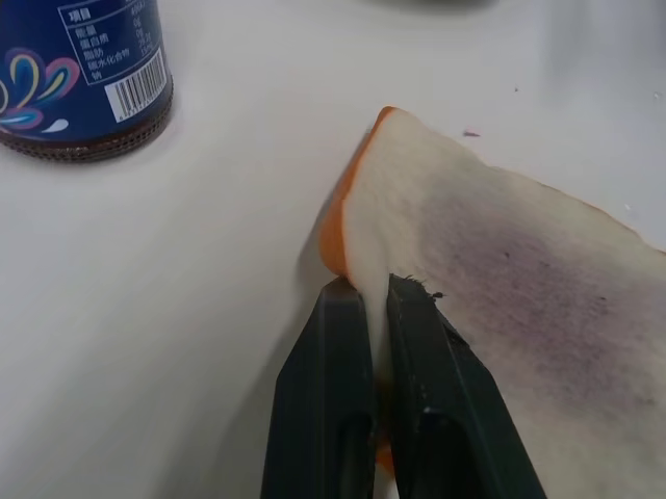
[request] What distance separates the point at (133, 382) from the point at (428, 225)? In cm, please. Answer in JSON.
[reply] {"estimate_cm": 8.9}
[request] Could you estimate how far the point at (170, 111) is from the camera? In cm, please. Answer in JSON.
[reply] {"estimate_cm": 14.8}
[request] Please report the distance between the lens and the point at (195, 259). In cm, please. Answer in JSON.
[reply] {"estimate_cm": 11.7}
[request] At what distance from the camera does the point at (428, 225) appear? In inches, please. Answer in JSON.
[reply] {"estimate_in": 4.8}
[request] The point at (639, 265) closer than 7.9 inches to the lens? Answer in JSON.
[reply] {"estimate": true}
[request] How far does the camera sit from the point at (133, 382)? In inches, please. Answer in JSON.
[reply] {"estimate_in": 3.9}
